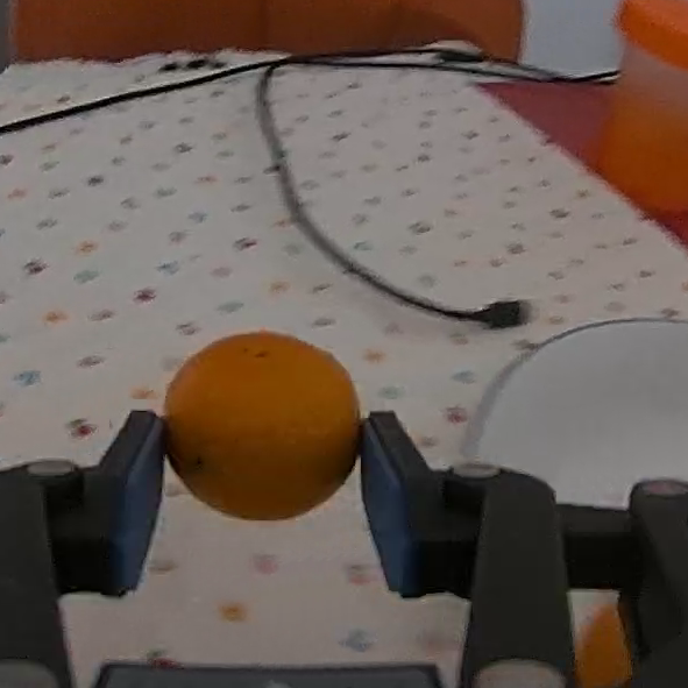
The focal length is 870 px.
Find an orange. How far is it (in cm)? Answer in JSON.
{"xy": [261, 408], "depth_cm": 14.1}
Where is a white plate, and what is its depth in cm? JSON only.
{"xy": [610, 408], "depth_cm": 27.6}
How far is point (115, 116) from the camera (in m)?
0.45
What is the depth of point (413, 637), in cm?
21.7
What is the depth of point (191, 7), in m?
0.69
